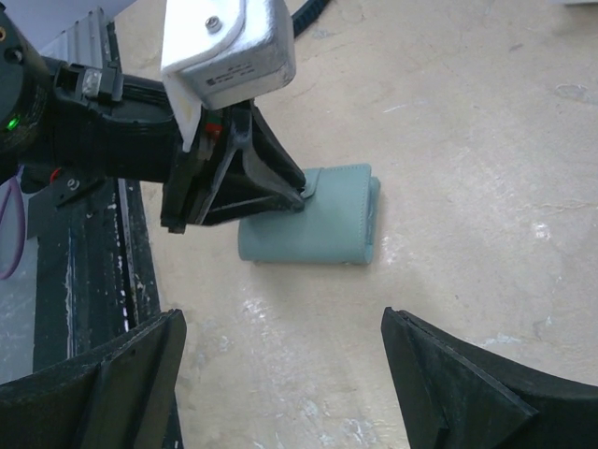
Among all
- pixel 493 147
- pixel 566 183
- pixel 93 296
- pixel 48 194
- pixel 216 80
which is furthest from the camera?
pixel 48 194

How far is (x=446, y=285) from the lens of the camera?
0.275 meters

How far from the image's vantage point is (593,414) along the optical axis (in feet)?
0.159

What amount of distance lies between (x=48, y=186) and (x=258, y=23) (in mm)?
470

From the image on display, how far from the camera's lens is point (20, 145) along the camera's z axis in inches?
6.20

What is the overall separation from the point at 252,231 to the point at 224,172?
106mm

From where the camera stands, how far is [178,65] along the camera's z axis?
146mm

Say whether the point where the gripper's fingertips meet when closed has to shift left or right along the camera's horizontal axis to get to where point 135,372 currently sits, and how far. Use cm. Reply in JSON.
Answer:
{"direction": "left", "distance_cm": 3.5}

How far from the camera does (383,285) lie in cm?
29.2

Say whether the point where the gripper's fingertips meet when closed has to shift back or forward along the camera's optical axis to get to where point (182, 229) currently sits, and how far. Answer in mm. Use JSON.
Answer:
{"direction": "forward", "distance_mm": 110}

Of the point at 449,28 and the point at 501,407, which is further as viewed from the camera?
the point at 449,28

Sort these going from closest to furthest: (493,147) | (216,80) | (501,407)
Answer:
(501,407) < (216,80) < (493,147)

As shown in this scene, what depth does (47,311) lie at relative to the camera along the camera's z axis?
40.3cm

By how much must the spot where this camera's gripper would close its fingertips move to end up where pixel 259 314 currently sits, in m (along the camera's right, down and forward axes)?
(-0.026, 0.034, 0.175)

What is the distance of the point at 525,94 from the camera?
0.314 metres

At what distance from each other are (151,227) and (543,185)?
1.127 feet

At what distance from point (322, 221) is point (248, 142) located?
0.113m

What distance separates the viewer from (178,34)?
147 millimetres

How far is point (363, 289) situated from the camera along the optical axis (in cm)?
29.6

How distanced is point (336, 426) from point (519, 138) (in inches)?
9.48

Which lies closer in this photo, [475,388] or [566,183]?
[475,388]

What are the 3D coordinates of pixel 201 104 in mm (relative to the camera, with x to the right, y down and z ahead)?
(-40, -49, 166)

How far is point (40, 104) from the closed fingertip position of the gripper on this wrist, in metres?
0.128

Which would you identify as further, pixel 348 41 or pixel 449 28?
pixel 348 41

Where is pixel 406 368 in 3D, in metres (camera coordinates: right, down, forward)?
(0.032, 0.043, 0.121)

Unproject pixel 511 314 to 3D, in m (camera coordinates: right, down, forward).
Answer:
(0.132, 0.056, 0.253)

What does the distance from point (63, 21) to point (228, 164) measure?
65.5 cm
